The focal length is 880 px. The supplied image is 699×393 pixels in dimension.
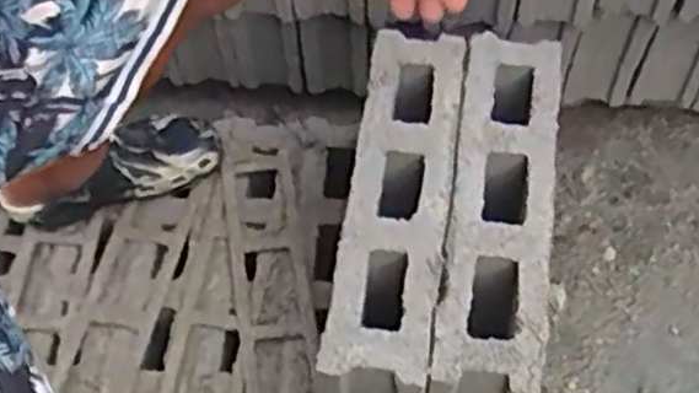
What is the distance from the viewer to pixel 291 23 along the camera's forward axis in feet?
4.127

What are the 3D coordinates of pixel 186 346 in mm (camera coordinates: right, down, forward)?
(-187, 173, 1008)

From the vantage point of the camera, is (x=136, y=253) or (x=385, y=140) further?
(x=136, y=253)

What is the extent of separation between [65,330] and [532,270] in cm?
54.8

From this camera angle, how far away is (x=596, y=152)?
1.434 m

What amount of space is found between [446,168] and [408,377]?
22.3cm

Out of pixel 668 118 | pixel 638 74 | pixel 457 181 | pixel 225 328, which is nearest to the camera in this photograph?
pixel 457 181

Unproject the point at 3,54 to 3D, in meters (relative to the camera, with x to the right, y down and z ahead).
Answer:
(-0.240, -0.098, 0.620)

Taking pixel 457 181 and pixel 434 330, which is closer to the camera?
pixel 434 330

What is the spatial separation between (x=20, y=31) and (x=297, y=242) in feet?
1.662

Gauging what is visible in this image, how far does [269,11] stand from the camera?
1.210 meters

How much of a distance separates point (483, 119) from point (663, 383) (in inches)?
22.19

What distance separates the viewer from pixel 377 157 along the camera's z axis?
0.880 meters

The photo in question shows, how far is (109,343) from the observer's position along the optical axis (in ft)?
3.328

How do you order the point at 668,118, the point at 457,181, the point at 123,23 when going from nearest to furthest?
1. the point at 123,23
2. the point at 457,181
3. the point at 668,118

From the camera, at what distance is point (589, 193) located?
1.407 meters

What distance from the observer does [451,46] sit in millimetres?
961

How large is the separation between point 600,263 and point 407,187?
1.908ft

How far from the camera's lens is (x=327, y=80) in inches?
55.25

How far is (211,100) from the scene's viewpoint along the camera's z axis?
157.2cm

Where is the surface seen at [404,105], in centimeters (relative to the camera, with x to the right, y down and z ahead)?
(5.9, -9.8, 94.0)

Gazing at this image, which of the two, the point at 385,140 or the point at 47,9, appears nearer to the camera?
the point at 47,9

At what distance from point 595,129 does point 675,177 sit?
0.152m
